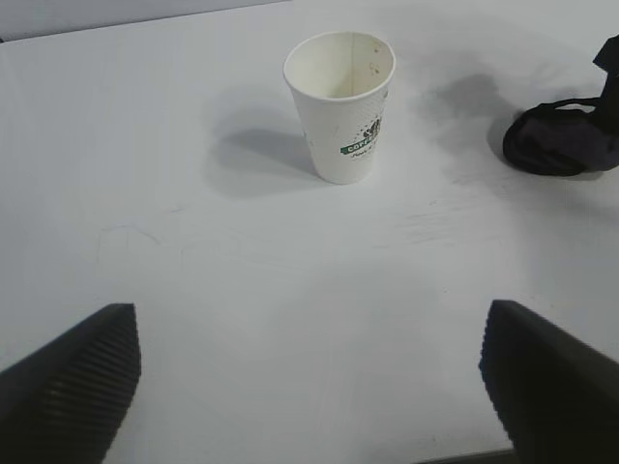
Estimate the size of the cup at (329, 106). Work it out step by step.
Real span ≈ 12.4 cm
Edges: (315, 168), (347, 32)
Apparent span = sqrt((347 - 315)^2 + (168 - 32)^2) = 140 px
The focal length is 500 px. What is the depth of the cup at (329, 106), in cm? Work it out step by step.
Depth = focal length * real span / apparent span = 500 * 12.4 / 140 = 44.3 cm
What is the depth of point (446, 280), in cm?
40.9
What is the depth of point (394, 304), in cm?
40.0
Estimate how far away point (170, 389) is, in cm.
37.4
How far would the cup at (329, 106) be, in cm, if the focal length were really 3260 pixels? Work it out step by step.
Depth = focal length * real span / apparent span = 3260 * 12.4 / 140 = 288.7 cm
